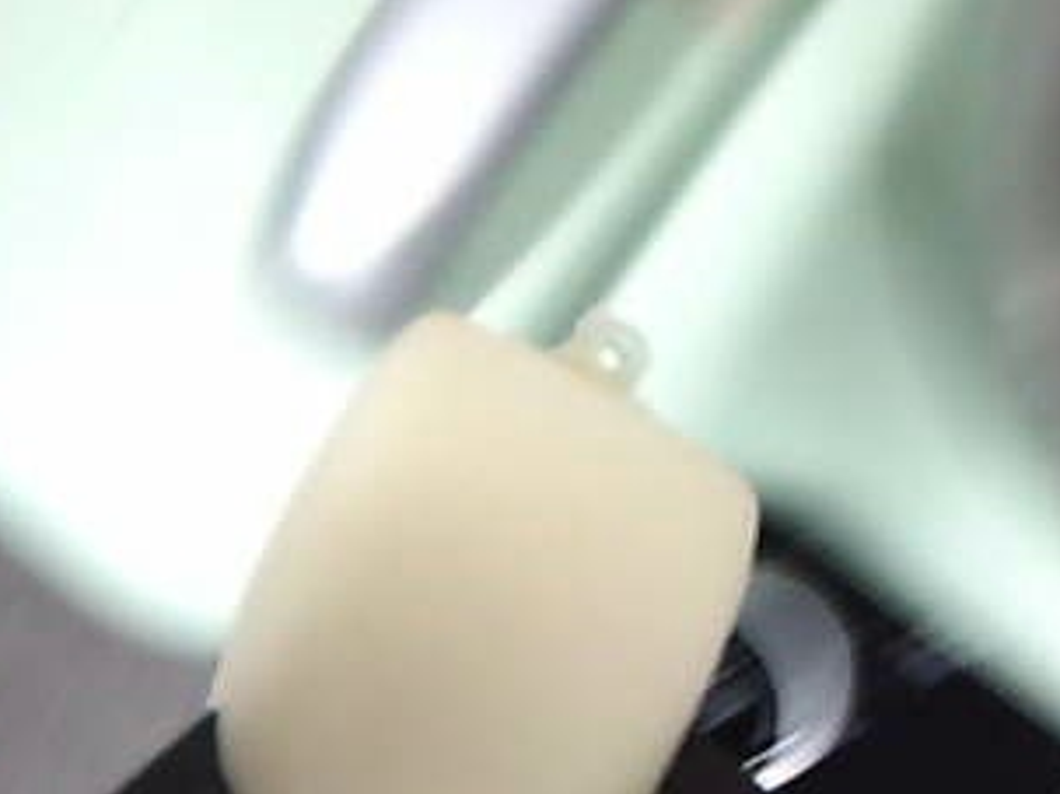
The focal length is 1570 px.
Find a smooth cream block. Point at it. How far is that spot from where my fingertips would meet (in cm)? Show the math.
Where the fingertips would meet: pixel (442, 755), depth ≈ 12.3 cm
Smooth cream block: pixel (498, 582), depth ≈ 10.7 cm
Forward = object depth - fingertip depth = 10.7 - 12.3 = -1.6 cm
Right of the fingertips ≈ 0.4 cm
Down from the fingertips ≈ -1.6 cm
Total distance = √(forward² + right² + down²) = √((-1.6)² + 0.4² + (-1.6)²) = 2.3 cm
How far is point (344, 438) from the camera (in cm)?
11.3
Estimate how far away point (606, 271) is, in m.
0.23
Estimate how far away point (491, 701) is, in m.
0.10
